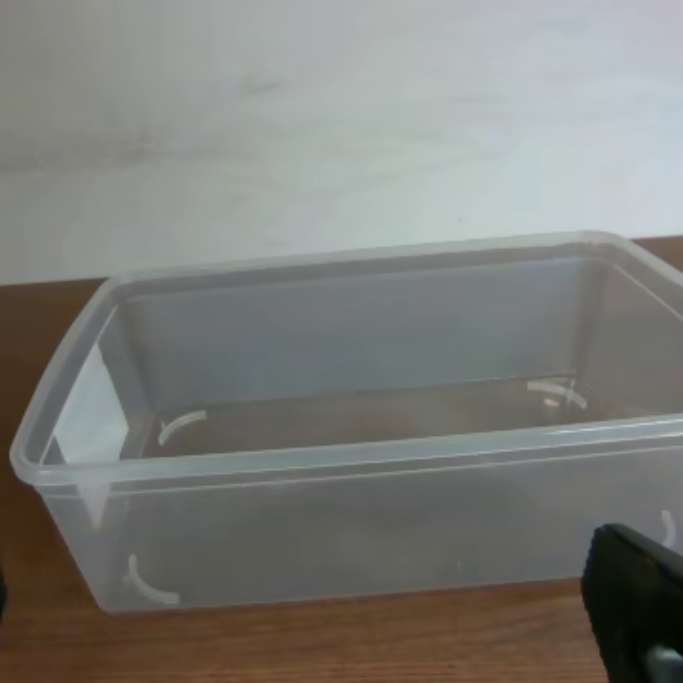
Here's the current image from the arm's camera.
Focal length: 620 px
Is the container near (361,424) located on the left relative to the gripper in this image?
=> no
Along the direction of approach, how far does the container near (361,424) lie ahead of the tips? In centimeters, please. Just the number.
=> 26.0
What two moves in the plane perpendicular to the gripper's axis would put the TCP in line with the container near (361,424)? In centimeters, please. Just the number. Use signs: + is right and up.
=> [4.1, -14.7]
